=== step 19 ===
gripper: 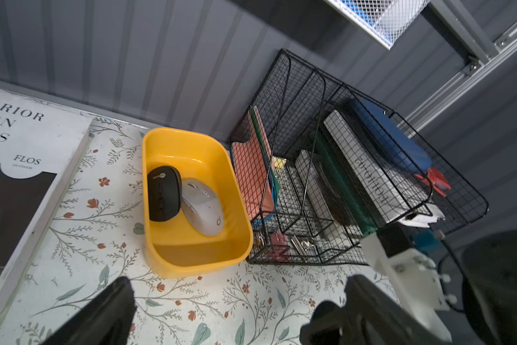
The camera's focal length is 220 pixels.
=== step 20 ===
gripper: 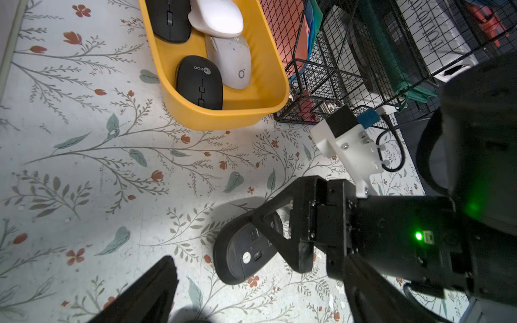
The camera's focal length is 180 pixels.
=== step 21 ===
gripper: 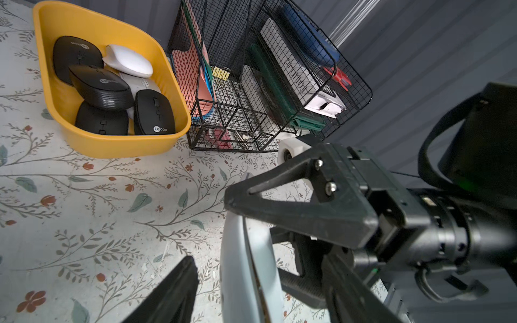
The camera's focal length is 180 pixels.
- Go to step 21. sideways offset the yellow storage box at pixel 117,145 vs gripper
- left by 182 mm
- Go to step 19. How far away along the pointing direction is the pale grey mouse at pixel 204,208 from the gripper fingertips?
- 236 mm
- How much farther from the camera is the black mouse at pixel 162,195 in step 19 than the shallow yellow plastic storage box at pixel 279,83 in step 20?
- 100 mm
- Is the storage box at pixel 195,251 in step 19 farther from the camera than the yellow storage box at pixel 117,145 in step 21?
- yes
